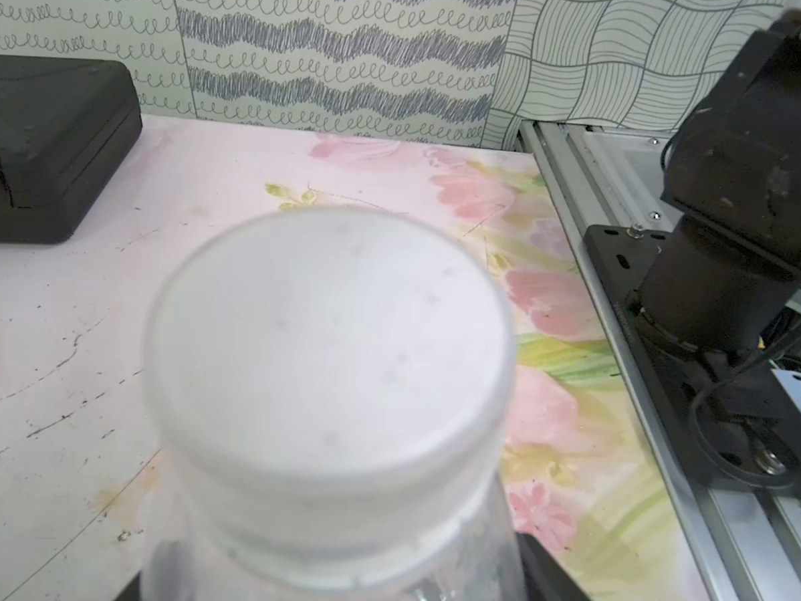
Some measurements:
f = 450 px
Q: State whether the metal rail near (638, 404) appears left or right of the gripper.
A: Right.
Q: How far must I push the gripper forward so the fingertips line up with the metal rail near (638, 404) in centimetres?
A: 13.7 cm.
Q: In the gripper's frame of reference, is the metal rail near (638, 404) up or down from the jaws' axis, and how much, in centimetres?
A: 7.0 cm down.
